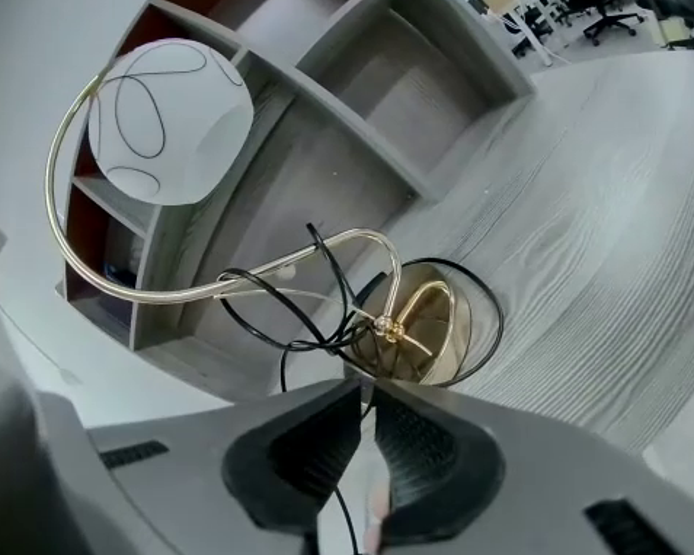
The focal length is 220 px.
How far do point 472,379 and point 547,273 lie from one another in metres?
0.088

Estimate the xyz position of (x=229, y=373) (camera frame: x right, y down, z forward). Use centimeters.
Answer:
(-29.1, 23.5, 48.6)

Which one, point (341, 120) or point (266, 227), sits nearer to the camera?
point (341, 120)

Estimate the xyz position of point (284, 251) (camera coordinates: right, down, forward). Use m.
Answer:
(-0.126, -0.052, 0.433)

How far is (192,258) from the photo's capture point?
39.8 cm

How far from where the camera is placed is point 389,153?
0.249 metres

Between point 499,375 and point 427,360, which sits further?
point 427,360

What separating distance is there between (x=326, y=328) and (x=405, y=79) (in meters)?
0.461

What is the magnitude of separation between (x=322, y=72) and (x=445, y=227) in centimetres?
32.8

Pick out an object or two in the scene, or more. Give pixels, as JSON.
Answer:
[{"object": "cord", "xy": [332, 338]}]

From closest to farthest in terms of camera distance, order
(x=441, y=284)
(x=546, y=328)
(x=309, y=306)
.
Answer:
(x=546, y=328) → (x=441, y=284) → (x=309, y=306)

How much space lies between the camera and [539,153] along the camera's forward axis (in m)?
0.155

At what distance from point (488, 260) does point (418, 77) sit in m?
0.356

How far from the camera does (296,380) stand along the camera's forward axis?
15.00 inches

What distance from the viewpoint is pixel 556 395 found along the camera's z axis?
7.7 cm

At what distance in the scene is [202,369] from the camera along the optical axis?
449mm

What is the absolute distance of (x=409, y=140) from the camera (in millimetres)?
341

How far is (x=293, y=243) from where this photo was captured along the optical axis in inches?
16.79
